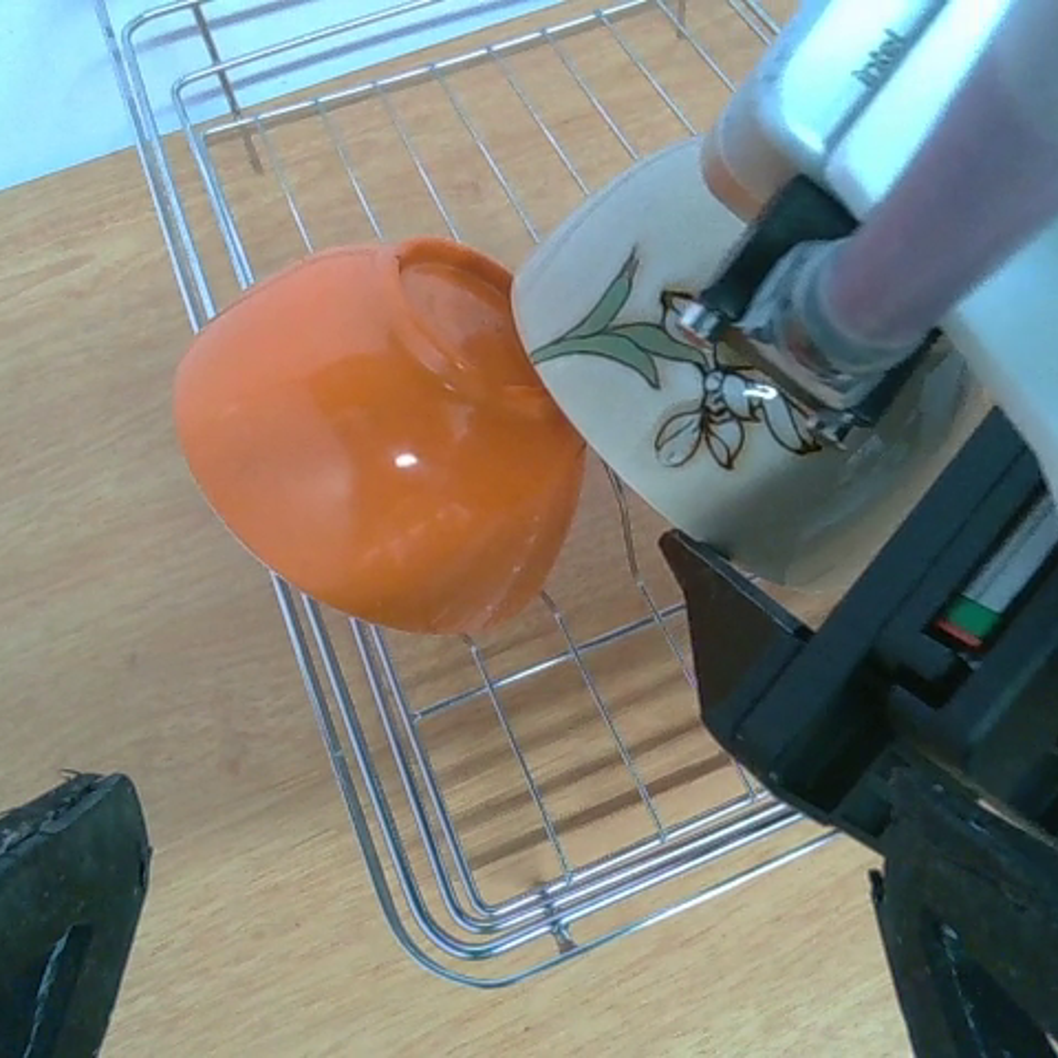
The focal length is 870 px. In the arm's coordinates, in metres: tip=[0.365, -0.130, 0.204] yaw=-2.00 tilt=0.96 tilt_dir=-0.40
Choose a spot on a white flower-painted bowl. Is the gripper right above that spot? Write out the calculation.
White flower-painted bowl: at (724, 461)
Spot straight below the gripper: (529, 935)
Gap right in the picture ≈ 0.042 m
Gap up in the picture ≈ 0.080 m
Picture right, in the arm's axes = (cos(yaw), sin(yaw)) = (cos(-2.00), sin(-2.00)) = (-0.416, -0.909)
Picture up, in the arm's axes = (-sin(yaw), cos(yaw)) = (0.909, -0.416)
Move = gap right × picture right + gap up × picture up = 0.042 × (-0.416, -0.909) + 0.080 × (0.909, -0.416) = (0.055, -0.071) m
New position = tip + move = (0.365, -0.130) + (0.055, -0.071) = (0.420, -0.201) m
Length of the move = √(0.055² + (-0.071)²) = 0.090 m
Lined up (within 0.02 m)? 0.090 ≥ 0.02, so no
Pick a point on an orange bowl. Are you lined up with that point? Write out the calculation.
Orange bowl: at (371, 430)
Spot straight below the gripper: (529, 935)
Gap right in the picture ≈ -0.034 m
Gap up in the picture ≈ 0.096 m
Picture right, in the arm's axes = (cos(yaw), sin(yaw)) = (cos(-2.00), sin(-2.00)) = (-0.416, -0.909)
Picture up, in the arm's axes = (-sin(yaw), cos(yaw)) = (0.909, -0.416)
Move = gap right × picture right + gap up × picture up = -0.034 × (-0.416, -0.909) + 0.096 × (0.909, -0.416) = (0.101, -0.009) m
New position = tip + move = (0.365, -0.130) + (0.101, -0.009) = (0.466, -0.139) m
Length of the move = √(0.101² + (-0.009)²) = 0.101 m
Lined up (within 0.02 m)? 0.101 ≥ 0.02, so no
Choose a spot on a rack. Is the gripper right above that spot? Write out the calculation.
Rack: at (474, 137)
Spot straight below the gripper: (529, 935)
Gap right in the picture ≈ -0.027 m
Gap up in the picture ≈ 0.354 m
Picture right, in the arm's axes = (cos(yaw), sin(yaw)) = (cos(-2.00), sin(-2.00)) = (-0.416, -0.909)
Picture up, in the arm's axes = (-sin(yaw), cos(yaw)) = (0.909, -0.416)
Move = gap right × picture right + gap up × picture up = -0.027 × (-0.416, -0.909) + 0.354 × (0.909, -0.416) = (0.333, -0.123) m
New position = tip + move = (0.365, -0.130) + (0.333, -0.123) = (0.698, -0.253) m
Length of the move = √(0.333² + (-0.123)²) = 0.355 m
Lined up (within 0.02 m)? 0.355 ≥ 0.02, so no
